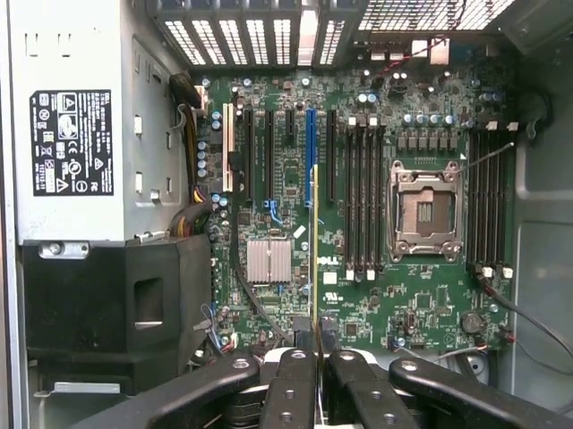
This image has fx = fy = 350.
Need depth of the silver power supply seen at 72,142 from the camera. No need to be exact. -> It's 21 centimetres away.
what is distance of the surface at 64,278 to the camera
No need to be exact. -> About 22 centimetres from the camera.
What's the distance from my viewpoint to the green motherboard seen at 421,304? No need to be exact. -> 36 centimetres.
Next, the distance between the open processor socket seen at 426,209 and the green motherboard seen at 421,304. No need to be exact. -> Close to 10 centimetres.
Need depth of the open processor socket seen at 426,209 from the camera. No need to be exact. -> Maybe 35 centimetres.
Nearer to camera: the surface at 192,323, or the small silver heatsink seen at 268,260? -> Pretty sure it's the surface at 192,323.
